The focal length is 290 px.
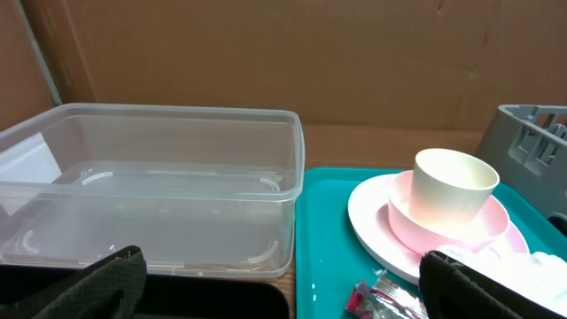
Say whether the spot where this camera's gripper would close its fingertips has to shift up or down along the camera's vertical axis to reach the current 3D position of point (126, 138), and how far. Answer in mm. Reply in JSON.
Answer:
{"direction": "up", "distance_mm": 65}

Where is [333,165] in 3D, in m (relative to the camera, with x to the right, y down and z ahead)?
(0.079, 0.008, 0.466)

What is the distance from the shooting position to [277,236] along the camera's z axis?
27.9cm

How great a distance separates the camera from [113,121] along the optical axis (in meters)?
0.392

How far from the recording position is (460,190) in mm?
261

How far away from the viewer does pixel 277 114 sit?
0.365m

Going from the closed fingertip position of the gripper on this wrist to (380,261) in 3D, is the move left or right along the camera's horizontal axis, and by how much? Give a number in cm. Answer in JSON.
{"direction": "right", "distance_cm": 9.8}

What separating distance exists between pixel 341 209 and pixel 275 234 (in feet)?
0.402

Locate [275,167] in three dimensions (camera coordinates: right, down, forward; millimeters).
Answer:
(-12, 11, 414)

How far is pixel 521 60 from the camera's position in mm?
528

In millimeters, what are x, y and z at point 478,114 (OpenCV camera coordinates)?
(399, -94, 585)

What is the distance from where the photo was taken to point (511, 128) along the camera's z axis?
1.330 feet

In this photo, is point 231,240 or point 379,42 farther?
point 379,42

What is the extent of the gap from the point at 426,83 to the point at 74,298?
61.9 centimetres

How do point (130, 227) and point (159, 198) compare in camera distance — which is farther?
point (130, 227)

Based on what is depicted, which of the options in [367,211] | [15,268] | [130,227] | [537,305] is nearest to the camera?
[537,305]

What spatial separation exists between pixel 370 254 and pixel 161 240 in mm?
215

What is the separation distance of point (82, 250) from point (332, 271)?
0.254m

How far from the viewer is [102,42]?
561 mm

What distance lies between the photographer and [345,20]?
0.512 metres

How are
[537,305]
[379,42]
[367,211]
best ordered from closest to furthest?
[537,305], [367,211], [379,42]

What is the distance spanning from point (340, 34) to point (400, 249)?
0.394m

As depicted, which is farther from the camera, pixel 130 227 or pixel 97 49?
pixel 97 49

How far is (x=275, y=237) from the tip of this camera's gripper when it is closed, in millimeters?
192

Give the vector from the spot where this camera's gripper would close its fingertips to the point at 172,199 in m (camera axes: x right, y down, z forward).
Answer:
(-0.093, -0.001, 0.144)

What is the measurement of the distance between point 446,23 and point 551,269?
0.422 m

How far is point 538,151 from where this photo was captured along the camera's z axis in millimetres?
367
